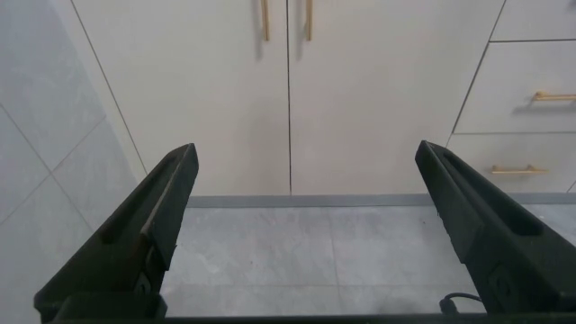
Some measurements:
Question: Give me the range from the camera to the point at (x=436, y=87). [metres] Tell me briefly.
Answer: 0.670 metres.

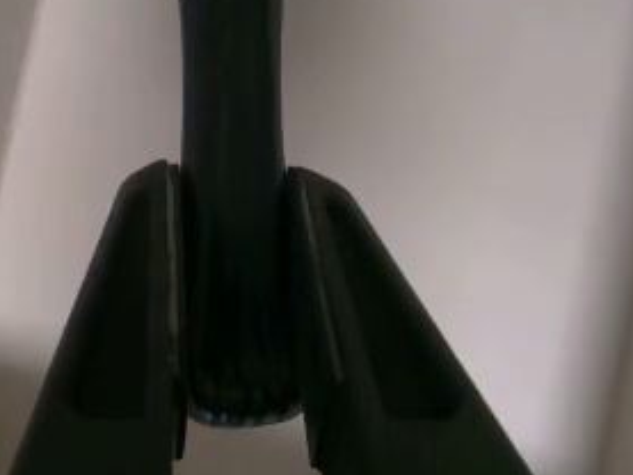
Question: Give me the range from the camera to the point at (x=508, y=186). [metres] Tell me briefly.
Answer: 0.404 metres.

